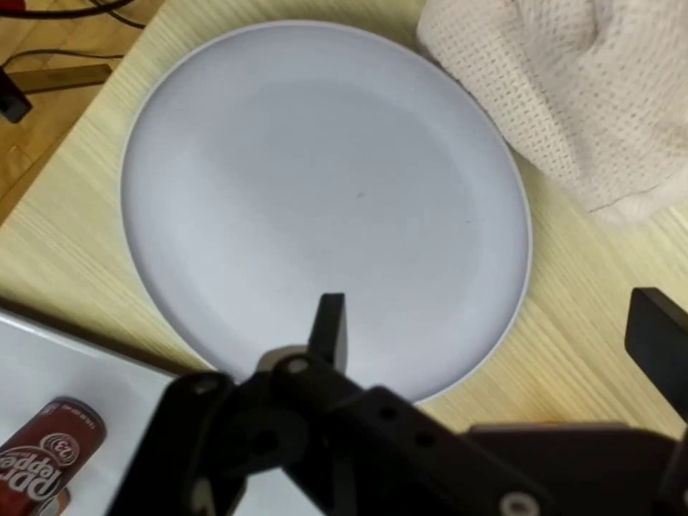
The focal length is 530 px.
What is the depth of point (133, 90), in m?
0.321
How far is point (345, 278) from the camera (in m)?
0.347
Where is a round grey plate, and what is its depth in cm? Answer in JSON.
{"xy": [327, 180], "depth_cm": 32.1}
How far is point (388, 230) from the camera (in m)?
0.328
